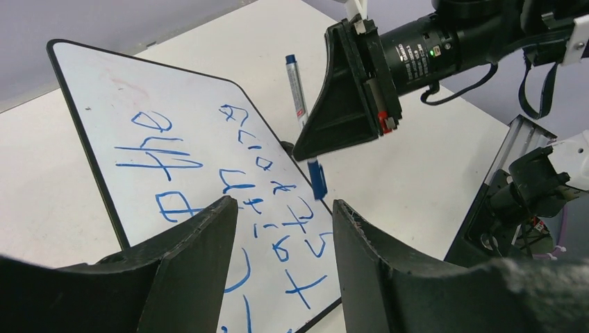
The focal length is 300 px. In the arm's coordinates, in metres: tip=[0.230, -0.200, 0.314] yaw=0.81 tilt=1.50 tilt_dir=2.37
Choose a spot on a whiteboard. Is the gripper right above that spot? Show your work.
Whiteboard: pixel (180, 142)
Spot straight below the gripper: (256, 287)
Offset right in the picture ≈ -0.104 m
Offset up in the picture ≈ 0.161 m
Picture right, in the arm's axes = (cos(yaw), sin(yaw)) = (cos(0.81), sin(0.81)) = (0.689, 0.724)
Picture up, in the arm's axes = (-sin(yaw), cos(yaw)) = (-0.724, 0.689)
Move = offset right · picture right + offset up · picture up = -0.104 · (0.689, 0.724) + 0.161 · (-0.724, 0.689) = (-0.188, 0.036) m
Target = tip + move = (0.230, -0.200) + (-0.188, 0.036) = (0.042, -0.164) m
Distance to move = √((-0.188)² + 0.036²) = 0.191 m
Lined up (within 0.02 m)? 0.191 ≥ 0.02, so no
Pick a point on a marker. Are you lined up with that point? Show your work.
Marker: pixel (315, 169)
Spot straight below the gripper: (256, 287)
Offset right in the picture ≈ 0.051 m
Offset up in the picture ≈ 0.111 m
Picture right, in the arm's axes = (cos(yaw), sin(yaw)) = (cos(0.81), sin(0.81)) = (0.689, 0.724)
Picture up, in the arm's axes = (-sin(yaw), cos(yaw)) = (-0.724, 0.689)
Move = offset right · picture right + offset up · picture up = 0.051 · (0.689, 0.724) + 0.111 · (-0.724, 0.689) = (-0.045, 0.113) m
Target = tip + move = (0.230, -0.200) + (-0.045, 0.113) = (0.185, -0.087) m
Distance to move = √((-0.045)² + 0.113²) = 0.122 m
Lined up (within 0.02 m)? 0.122 ≥ 0.02, so no
